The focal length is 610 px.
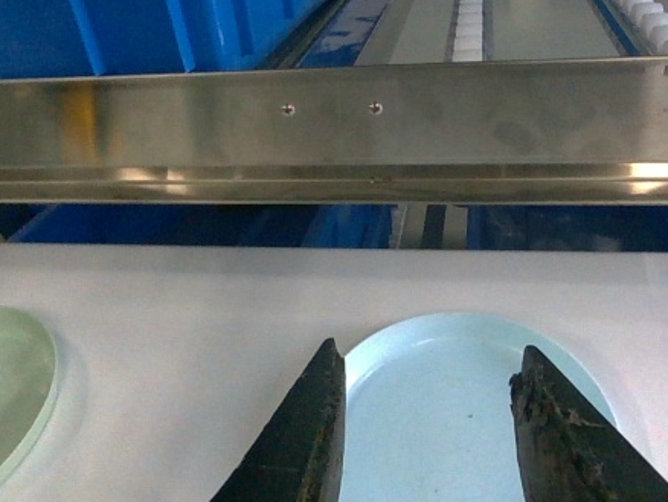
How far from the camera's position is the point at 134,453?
0.401 metres

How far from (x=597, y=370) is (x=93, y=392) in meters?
0.346

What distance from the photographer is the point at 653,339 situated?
1.319 feet

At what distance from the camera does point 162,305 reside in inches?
19.46

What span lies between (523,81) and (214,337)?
284mm

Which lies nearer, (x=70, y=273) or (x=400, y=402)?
(x=400, y=402)

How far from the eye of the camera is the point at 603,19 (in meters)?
0.580

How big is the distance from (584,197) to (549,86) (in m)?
0.082

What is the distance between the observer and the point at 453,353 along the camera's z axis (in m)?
0.414

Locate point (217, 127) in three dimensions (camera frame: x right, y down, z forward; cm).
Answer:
(-7.8, -8.2, 40.4)

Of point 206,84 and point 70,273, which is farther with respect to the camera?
point 70,273

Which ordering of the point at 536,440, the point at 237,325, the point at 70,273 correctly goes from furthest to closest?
1. the point at 70,273
2. the point at 237,325
3. the point at 536,440

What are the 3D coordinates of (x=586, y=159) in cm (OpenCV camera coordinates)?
(15.6, -5.7, 36.5)

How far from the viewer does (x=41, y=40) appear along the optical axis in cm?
39.9

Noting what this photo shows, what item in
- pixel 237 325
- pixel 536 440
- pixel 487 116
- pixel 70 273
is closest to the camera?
pixel 536 440

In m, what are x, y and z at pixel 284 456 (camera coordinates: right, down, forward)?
(-0.006, 0.025, 0.073)

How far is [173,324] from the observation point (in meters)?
0.477

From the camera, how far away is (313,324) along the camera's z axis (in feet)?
1.498

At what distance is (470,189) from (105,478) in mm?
297

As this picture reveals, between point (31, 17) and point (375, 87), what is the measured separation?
22.6cm

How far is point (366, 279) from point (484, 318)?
105 mm

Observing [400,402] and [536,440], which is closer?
[536,440]

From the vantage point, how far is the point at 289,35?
473 millimetres
